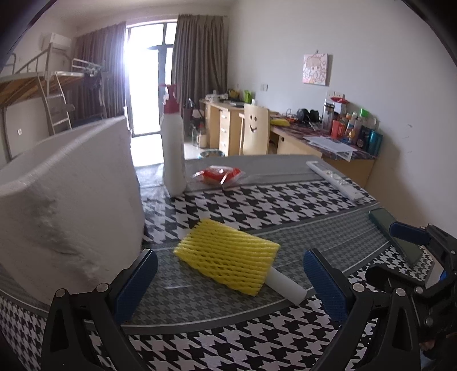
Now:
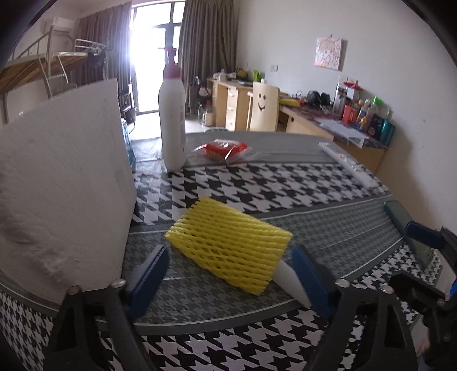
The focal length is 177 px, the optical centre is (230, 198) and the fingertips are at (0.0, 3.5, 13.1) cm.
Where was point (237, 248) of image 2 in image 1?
[235, 259]
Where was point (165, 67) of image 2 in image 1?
[166, 102]
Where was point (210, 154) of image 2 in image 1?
[207, 180]
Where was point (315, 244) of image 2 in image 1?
[302, 253]
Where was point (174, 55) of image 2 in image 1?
[172, 91]
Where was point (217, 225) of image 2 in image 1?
[217, 241]
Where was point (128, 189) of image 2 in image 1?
[139, 212]
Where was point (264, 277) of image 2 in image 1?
[257, 281]
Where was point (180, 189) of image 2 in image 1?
[183, 212]
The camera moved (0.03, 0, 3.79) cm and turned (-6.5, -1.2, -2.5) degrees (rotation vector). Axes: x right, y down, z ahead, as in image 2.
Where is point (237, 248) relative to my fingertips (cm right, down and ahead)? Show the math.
Match in image 1: (235, 259)
Lens distortion: small
Without the rotation = (235, 259) rotated by (6.5, 1.2, 2.5) degrees = (236, 238)
Parallax in y = 238 - 248 = -10 px
Pixels from centre = 238 - 198 = 40 px
Depth = (focal length * move down - pixels from centre * move ahead) / parallax = (177 * 0 - 40 * 3.79) / (-10) = (0 - 151.6) / (-10) = -151.6 / (-10) = 15.2 cm
Right of the camera = (x - centre x) * depth / focal length = (237 - 230) * 15.2 / 177 = 0.6 cm
Down from the camera = (y - centre y) * depth / focal length = (248 - 198) * 15.2 / 177 = 4.3 cm
From the fingertips = (right, down, depth) - fingertips = (0.6, 4.3, 15.2) - (0.0, 3.5, 13.1) = (0.6, 0.8, 2.1) cm
Between the fingers? no
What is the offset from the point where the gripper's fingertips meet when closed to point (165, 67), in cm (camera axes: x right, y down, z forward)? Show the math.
Match in image 1: (166, 102)
Lens distortion: too large to triangulate
Estimated depth: about 18.4 cm
Right of the camera: about -9.1 cm
Down from the camera: about -18.6 cm
From the fingertips = (right, down, depth) - fingertips = (-9.1, -18.6, 18.4) - (0.0, 3.5, 13.1) = (-9.1, -22.1, 5.3) cm
Between the fingers? no
